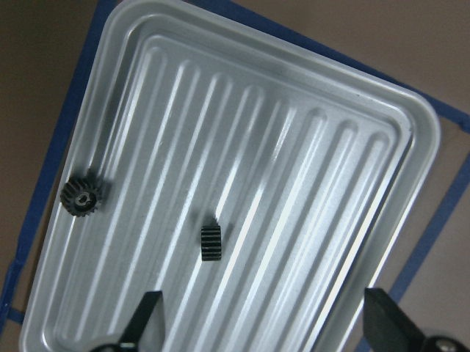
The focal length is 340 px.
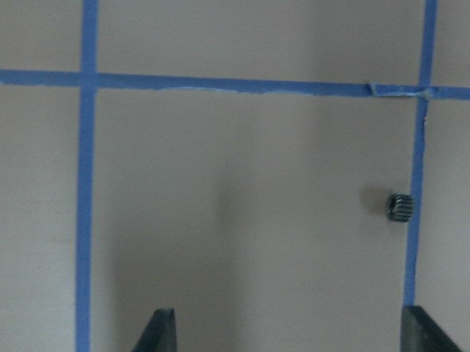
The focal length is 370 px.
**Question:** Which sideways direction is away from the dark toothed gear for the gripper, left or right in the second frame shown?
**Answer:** left

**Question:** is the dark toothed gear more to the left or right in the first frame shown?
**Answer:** left

